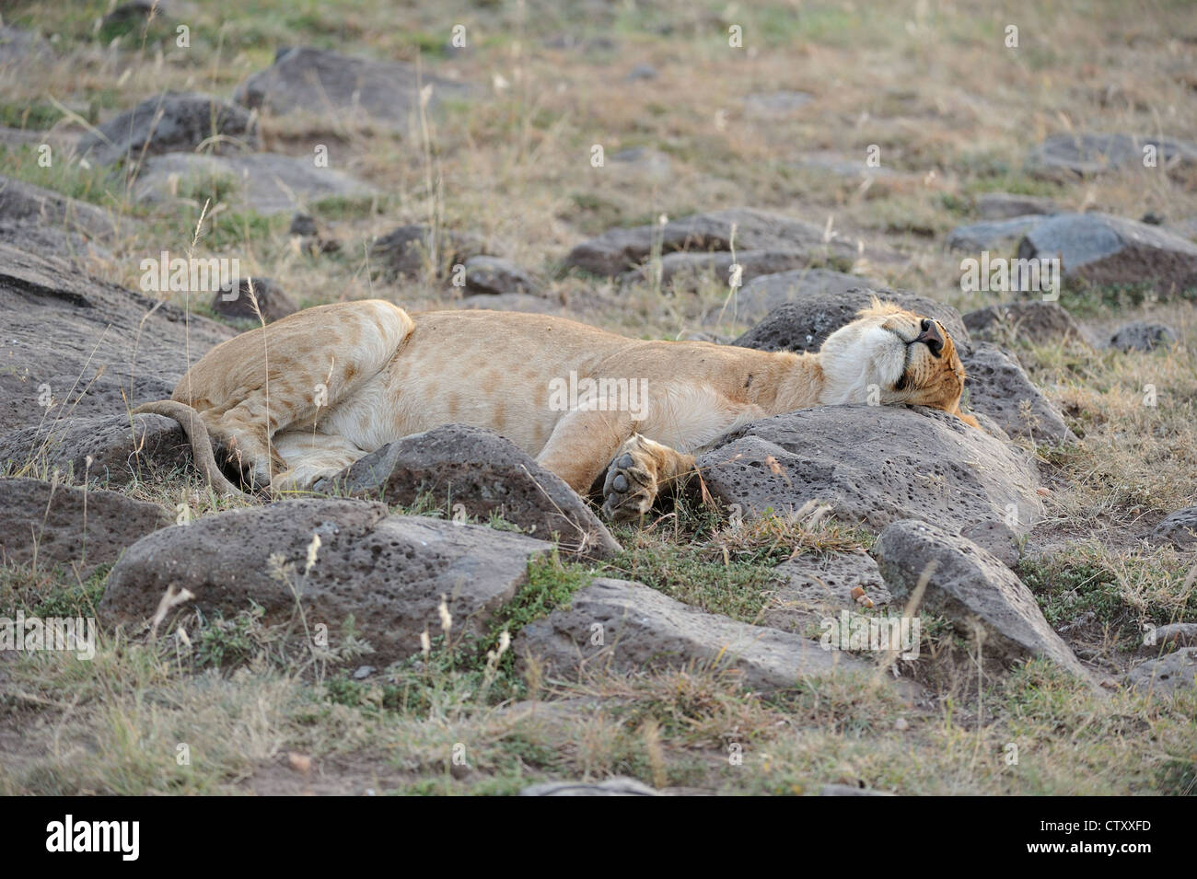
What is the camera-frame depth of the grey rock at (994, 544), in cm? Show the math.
Edges: (964, 526), (1018, 563)
Physical size across the view ≈ 25.3 cm
Apparent size = sqrt((1018 - 964)^2 + (563 - 526)^2) = 65 px
Focal length ≈ 2340 px
Depth = focal length * physical size / apparent size = 2340 * 25.3 / 65 = 910.8 cm
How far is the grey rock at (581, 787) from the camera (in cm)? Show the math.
Edges: (520, 790), (657, 790)
Physical size across the view ≈ 33.9 cm
Apparent size = 657 - 520 = 137 px
Depth = focal length * physical size / apparent size = 2340 * 33.9 / 137 = 579.0 cm
